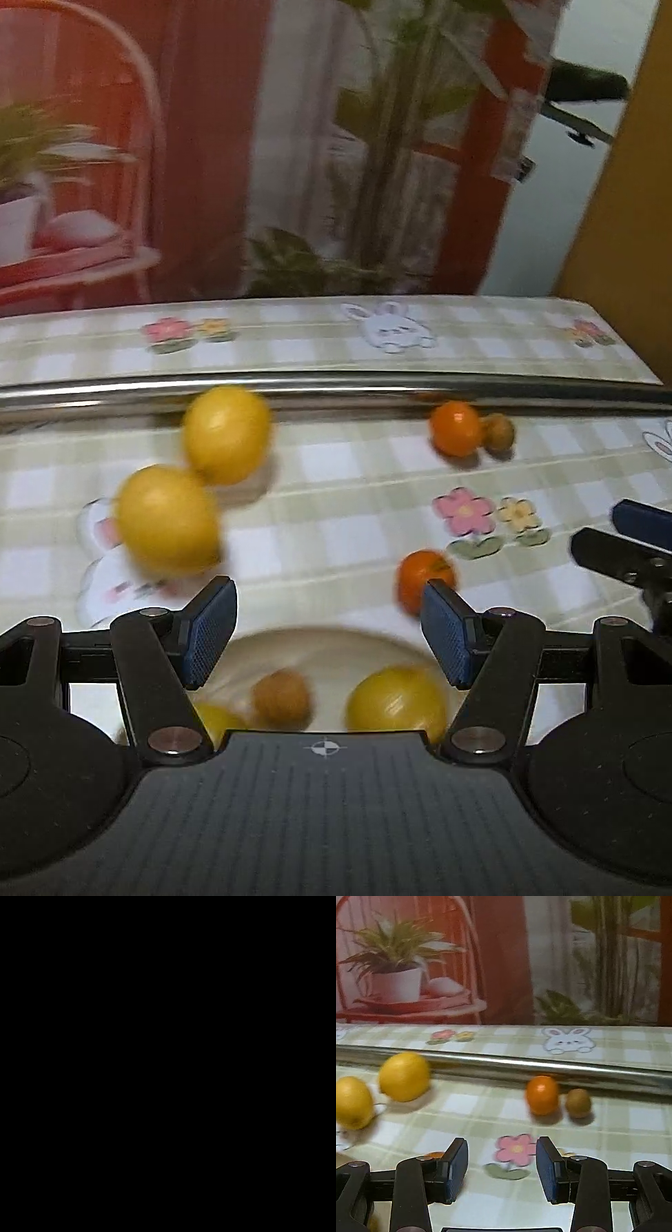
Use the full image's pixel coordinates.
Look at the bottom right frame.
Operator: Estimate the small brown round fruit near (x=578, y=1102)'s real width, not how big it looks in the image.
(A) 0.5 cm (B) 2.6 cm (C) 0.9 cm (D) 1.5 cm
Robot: (B)
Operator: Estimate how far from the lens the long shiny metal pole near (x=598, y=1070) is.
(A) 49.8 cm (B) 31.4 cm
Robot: (B)
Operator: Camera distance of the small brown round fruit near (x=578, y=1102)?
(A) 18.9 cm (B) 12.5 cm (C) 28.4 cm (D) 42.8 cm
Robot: (C)
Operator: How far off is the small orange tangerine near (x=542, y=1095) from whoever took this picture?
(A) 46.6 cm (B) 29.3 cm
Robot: (B)
